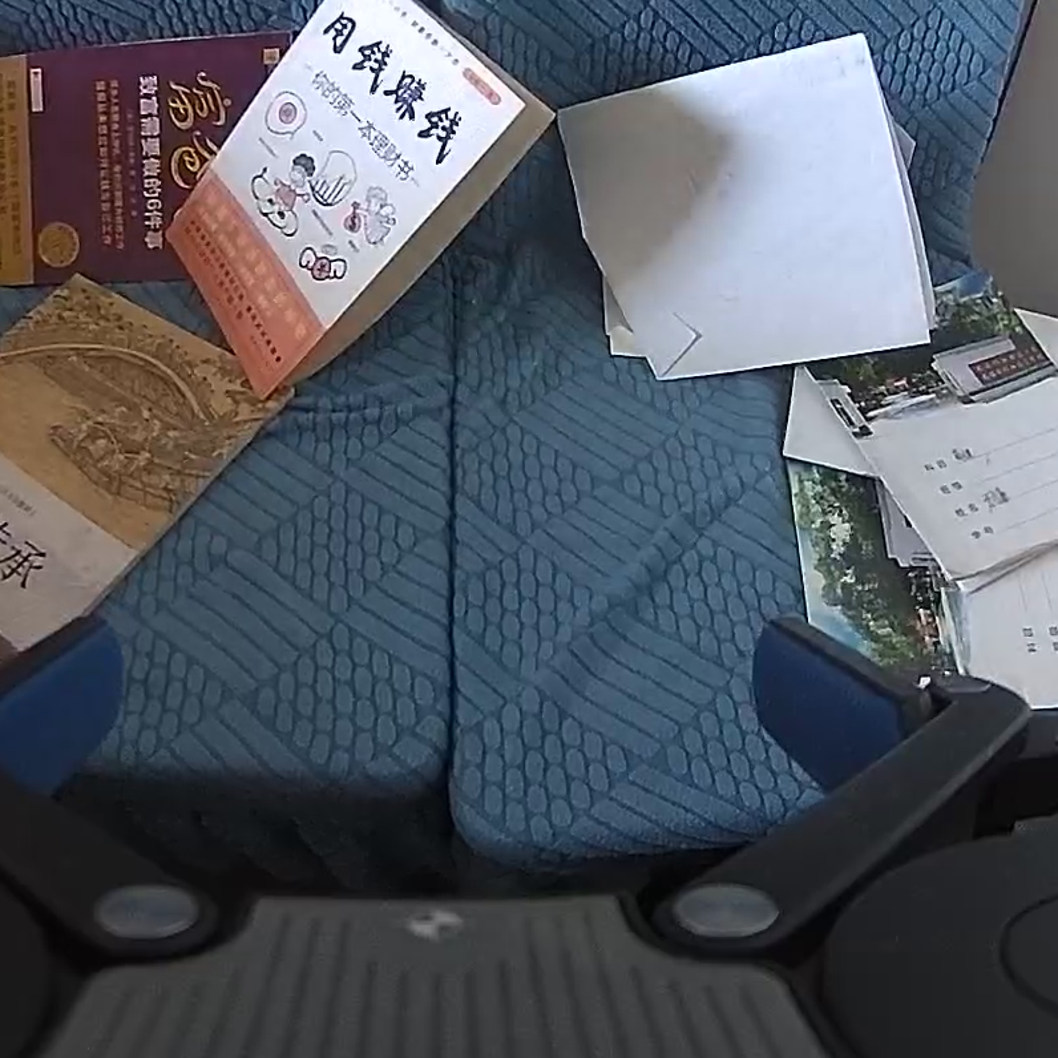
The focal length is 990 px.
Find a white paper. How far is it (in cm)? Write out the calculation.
Location: (743, 202)
Opposite edges: (713, 71), (783, 363)
Apparent size = √((783 - 713)² + (363 - 71)²) = 300 px
Actual size ≈ 17.0 cm
Distance = focal length · actual size / apparent size = 990 · 17.0 / 300 = 56.1 cm
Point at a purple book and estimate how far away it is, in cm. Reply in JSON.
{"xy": [93, 142], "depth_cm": 60.6}
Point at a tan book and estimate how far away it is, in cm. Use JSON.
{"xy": [49, 465], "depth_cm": 51.8}
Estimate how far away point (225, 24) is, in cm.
58.6
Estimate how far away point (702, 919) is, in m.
0.06
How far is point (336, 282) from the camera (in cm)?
53.8
